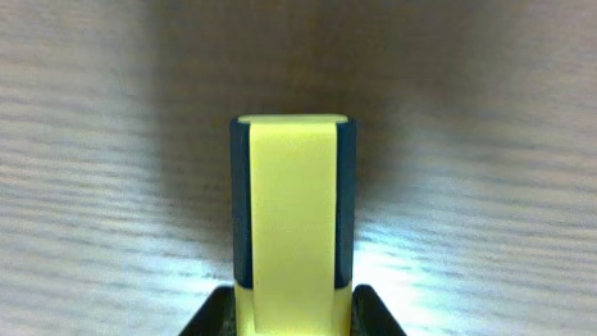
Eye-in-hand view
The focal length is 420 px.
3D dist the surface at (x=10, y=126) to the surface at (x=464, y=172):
11.1 cm.
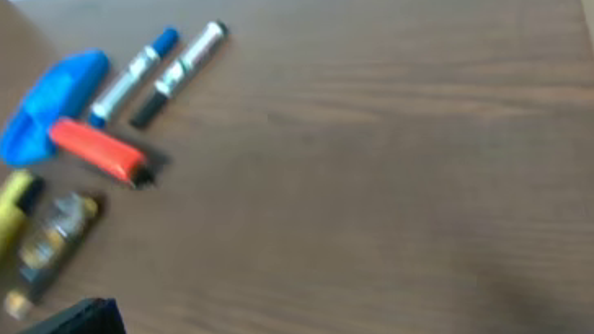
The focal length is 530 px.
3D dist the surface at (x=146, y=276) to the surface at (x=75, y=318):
27.0 cm.
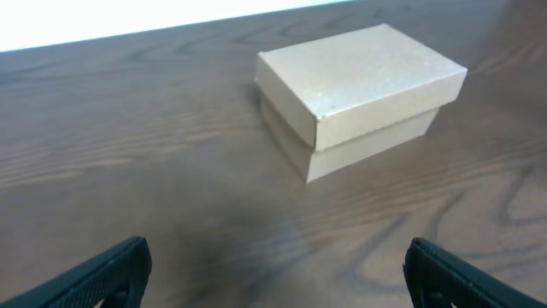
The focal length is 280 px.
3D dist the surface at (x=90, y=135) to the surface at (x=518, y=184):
55.5 cm.
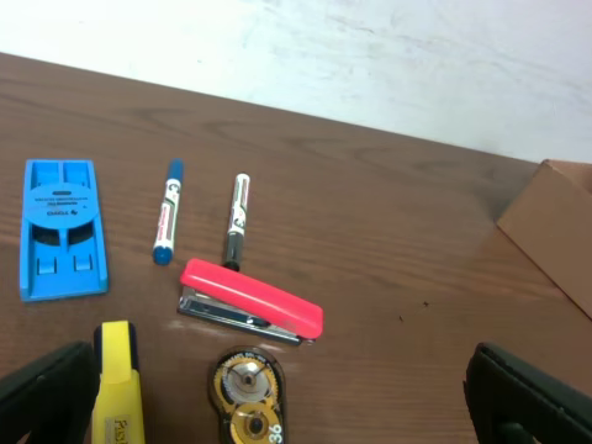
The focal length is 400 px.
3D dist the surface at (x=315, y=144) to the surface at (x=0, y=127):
36.1 cm.
